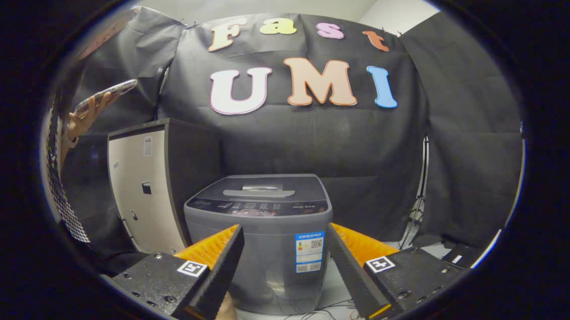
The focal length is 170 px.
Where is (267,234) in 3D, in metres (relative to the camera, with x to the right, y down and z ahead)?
(-0.036, 0.178, 0.310)

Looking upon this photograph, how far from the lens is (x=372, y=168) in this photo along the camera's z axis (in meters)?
0.707

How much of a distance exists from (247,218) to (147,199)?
0.302 meters

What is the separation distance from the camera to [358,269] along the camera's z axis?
66 millimetres

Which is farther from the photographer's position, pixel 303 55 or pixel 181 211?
pixel 303 55

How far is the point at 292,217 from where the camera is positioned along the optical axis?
1.047 ft

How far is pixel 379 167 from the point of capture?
0.707 meters

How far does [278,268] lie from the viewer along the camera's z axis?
1.033 feet

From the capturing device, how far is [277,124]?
2.261ft

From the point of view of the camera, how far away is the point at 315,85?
0.673m

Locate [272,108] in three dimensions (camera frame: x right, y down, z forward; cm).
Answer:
(-5.5, -25.6, 68.8)

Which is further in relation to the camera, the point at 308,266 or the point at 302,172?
the point at 302,172

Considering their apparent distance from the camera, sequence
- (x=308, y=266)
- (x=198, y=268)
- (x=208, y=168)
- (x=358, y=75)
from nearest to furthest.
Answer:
(x=198, y=268)
(x=308, y=266)
(x=208, y=168)
(x=358, y=75)

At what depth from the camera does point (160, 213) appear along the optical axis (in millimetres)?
332

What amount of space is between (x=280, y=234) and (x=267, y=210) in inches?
2.73

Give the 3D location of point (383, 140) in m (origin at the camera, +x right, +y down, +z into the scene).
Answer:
(0.470, -0.108, 0.692)

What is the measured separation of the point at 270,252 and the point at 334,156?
1.711 feet

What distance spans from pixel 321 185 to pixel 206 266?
0.480 meters

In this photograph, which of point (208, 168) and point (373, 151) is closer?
point (208, 168)

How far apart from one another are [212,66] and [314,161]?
796 mm

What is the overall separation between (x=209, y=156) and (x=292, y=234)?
43.4cm

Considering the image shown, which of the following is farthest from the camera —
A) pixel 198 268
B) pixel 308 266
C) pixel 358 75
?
pixel 358 75

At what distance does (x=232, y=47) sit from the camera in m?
0.706
